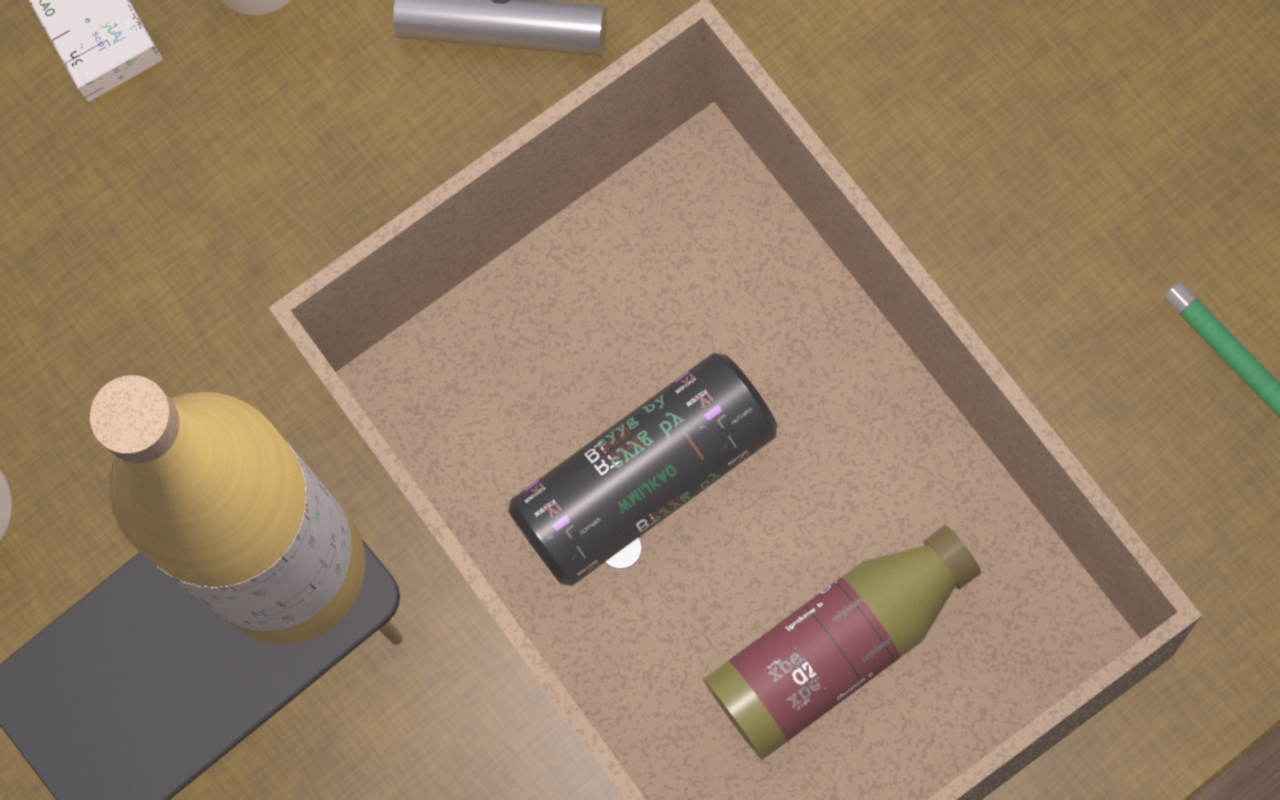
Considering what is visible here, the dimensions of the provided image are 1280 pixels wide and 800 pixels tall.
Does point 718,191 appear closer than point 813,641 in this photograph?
No

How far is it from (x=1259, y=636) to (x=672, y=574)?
0.293 metres

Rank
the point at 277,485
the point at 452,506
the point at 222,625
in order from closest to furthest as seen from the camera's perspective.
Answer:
the point at 277,485, the point at 222,625, the point at 452,506

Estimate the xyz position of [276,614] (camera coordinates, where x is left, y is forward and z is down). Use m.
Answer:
(0.163, 1.254, 0.096)

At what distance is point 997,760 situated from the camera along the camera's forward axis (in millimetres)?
1256

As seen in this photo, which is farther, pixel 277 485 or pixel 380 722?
pixel 380 722

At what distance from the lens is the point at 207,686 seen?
1.323m

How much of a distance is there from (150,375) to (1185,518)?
53.7 centimetres

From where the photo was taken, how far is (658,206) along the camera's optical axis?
145.5 cm

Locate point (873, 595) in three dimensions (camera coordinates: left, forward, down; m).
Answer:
(-0.113, 1.348, 0.094)

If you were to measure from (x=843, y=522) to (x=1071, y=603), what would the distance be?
120mm

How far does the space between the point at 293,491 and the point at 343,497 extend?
0.892 ft

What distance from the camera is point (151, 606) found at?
1.335 m

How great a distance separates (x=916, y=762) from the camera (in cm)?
137.5

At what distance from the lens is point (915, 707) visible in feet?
4.532

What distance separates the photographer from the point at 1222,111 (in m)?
1.449

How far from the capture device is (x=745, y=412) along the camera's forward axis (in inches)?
54.07

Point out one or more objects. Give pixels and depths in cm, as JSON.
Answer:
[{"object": "can", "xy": [643, 468], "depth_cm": 136.8}]
